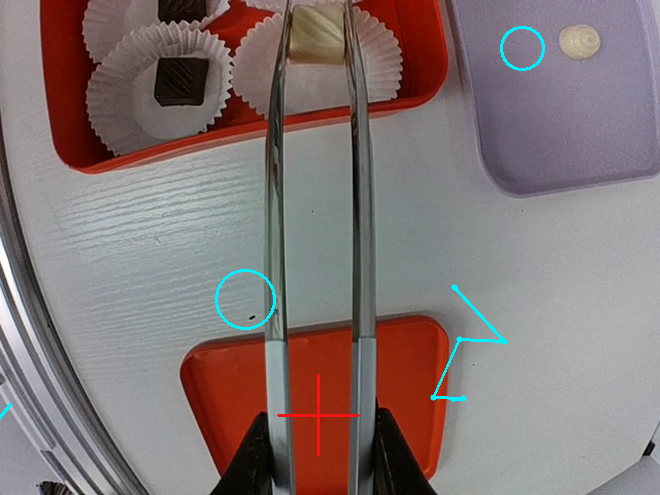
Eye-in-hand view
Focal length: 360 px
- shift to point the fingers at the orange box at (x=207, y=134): Left by 4.6 cm and up by 7.0 cm.
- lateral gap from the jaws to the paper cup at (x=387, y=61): Right by 3.5 cm.
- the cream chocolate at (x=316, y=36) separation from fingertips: 14.4 cm.
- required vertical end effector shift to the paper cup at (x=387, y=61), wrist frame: Up by 10.1 cm.
